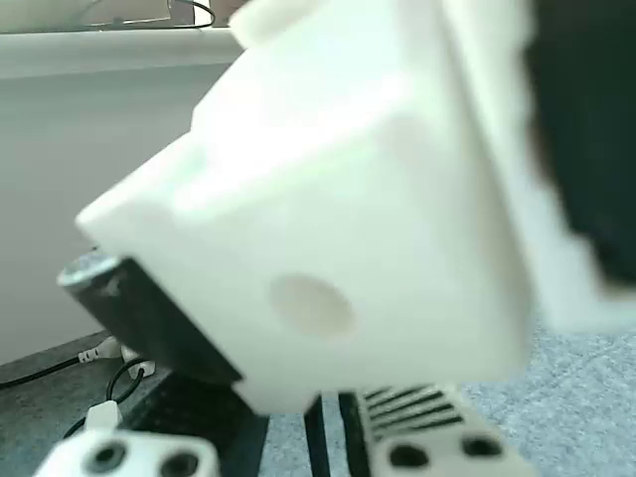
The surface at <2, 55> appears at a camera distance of 313 mm.
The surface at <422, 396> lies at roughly 88 mm from the camera.
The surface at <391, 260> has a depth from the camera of 58 mm.
